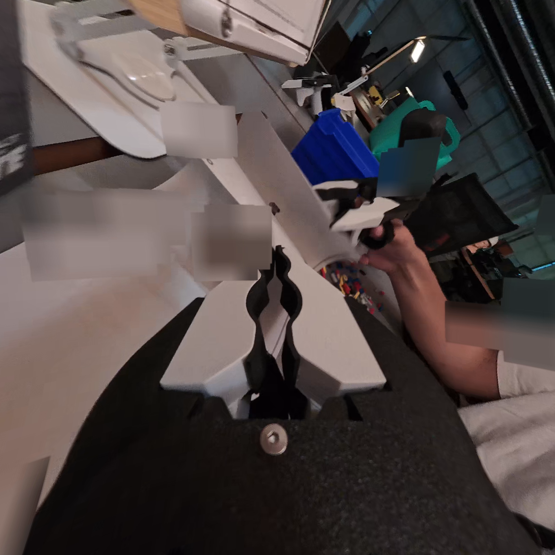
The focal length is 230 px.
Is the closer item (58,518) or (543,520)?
(58,518)

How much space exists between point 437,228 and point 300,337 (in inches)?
55.90

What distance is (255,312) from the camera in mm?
95

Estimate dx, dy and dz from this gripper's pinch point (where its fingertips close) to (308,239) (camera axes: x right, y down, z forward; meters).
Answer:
(0.043, -0.038, 0.171)

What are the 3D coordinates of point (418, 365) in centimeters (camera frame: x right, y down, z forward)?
(4.2, 2.6, 7.0)

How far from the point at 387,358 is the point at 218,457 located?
0.053 m

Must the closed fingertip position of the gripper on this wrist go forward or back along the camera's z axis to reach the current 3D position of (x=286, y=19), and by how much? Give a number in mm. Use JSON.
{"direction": "forward", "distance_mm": 78}

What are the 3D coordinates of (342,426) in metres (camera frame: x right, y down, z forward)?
(0.015, 0.033, 0.052)

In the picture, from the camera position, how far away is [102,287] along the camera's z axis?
151 millimetres

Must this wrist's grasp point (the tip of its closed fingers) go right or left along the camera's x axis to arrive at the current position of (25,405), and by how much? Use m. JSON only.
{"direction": "left", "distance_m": 0.122}

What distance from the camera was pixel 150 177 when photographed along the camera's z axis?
22.6cm

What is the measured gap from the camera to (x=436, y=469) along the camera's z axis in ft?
0.149

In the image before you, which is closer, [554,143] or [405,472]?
[405,472]

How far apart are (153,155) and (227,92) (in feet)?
0.901

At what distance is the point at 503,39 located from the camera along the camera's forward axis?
422.2cm

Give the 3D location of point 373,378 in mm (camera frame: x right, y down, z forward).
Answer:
(27, 29, 66)

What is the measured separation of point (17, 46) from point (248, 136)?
0.602 feet

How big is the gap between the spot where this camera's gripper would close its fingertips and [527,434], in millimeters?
479

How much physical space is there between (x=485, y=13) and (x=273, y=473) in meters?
7.348

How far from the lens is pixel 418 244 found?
1.207 meters

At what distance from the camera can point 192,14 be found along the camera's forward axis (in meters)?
0.138

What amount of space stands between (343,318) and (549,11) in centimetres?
622.0

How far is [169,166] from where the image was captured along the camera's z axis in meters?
0.248

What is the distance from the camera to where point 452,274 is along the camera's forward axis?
3.578m

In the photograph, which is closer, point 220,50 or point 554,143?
point 220,50

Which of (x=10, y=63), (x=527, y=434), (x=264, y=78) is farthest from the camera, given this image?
(x=264, y=78)

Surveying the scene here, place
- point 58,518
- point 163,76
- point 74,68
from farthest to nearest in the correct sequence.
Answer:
point 163,76 → point 74,68 → point 58,518
